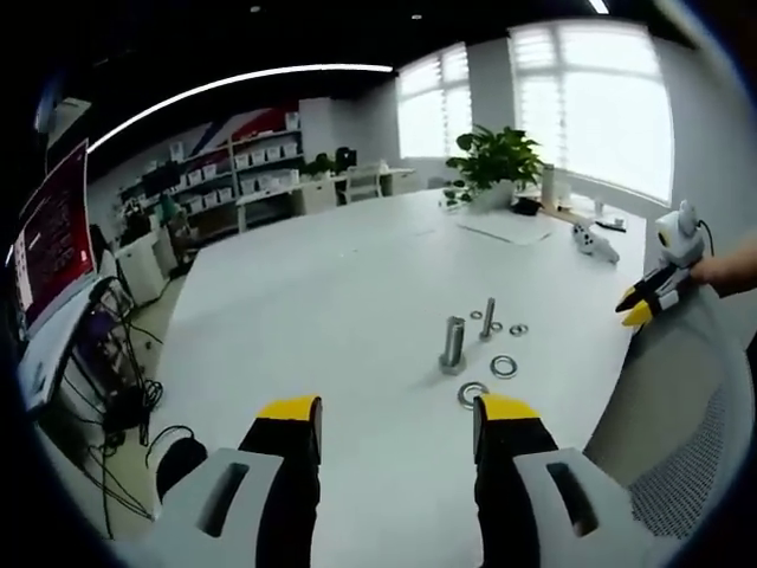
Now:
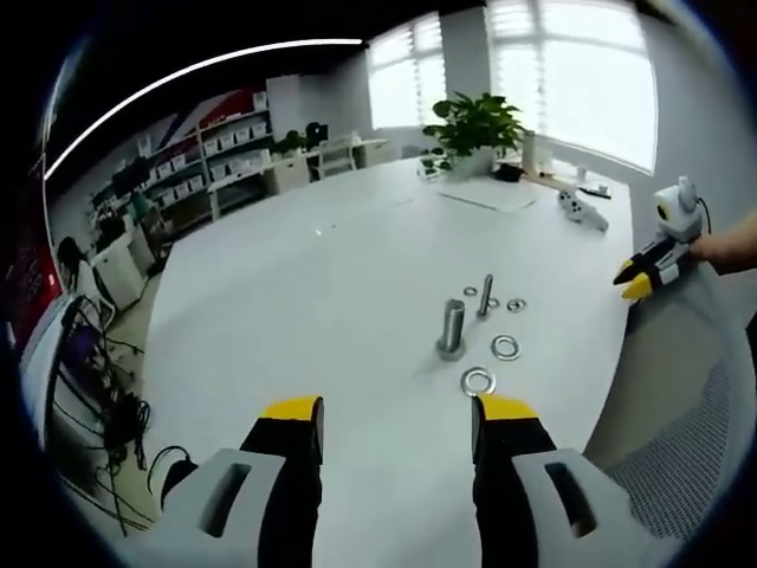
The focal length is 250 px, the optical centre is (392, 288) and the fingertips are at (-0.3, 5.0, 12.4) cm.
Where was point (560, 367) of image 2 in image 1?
[555, 388]
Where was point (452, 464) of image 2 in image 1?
[452, 469]
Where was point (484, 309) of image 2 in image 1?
[487, 331]
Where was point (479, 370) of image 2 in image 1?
[476, 385]
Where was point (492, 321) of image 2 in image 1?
[494, 342]
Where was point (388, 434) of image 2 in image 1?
[386, 436]
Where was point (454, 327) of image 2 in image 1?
[455, 342]
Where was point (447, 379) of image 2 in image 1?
[447, 391]
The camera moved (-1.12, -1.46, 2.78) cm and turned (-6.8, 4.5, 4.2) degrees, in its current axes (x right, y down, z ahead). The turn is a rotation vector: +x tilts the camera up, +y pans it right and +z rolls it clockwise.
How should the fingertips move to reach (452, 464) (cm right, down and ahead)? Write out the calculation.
In image 1: (452, 469)
Lens distortion: large, but it has little effect on this depth
Without the rotation = (452, 469) rotated by (6.8, -4.5, -4.2) degrees = (439, 421)
Parallax in y = 421 - 464 = -43 px
Pixels from centre = 421 - 288 = 133 px
Depth = (focal length * move down - pixels from centre * move ahead) / parallax = (250 * (-1.46) - 133 * 2.78) / (-43) = (-365 - 369.74) / (-43) = -734.74 / (-43) = 17.1 cm
Right of the camera ≈ 5.2 cm
Down from the camera ≈ 15.1 cm
From the fingertips = (right, down, depth) - fingertips = (5.2, 15.1, 17.1) - (-0.3, 5.0, 12.4) = (5.5, 10.1, 4.7) cm
Between the fingers? no
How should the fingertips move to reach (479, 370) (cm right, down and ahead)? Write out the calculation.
In image 1: (476, 385)
Lens distortion: too large to triangulate
Depth ≈ 23.9 cm
Right of the camera ≈ 9.0 cm
Down from the camera ≈ 8.6 cm
From the fingertips = (right, down, depth) - fingertips = (9.0, 8.6, 23.9) - (-0.3, 5.0, 12.4) = (9.3, 3.6, 11.5) cm
Between the fingers? no
